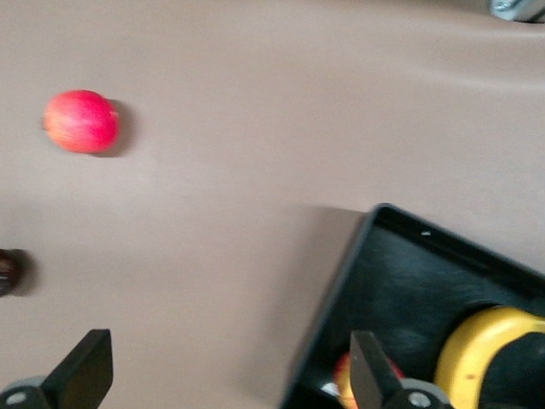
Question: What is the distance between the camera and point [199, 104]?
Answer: 0.502 meters.

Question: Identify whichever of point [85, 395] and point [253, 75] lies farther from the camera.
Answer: Point [253, 75].

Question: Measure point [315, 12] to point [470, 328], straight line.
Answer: 0.411 meters.

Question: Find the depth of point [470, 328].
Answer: 0.455 meters.

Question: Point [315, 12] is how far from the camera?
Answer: 0.496 meters.

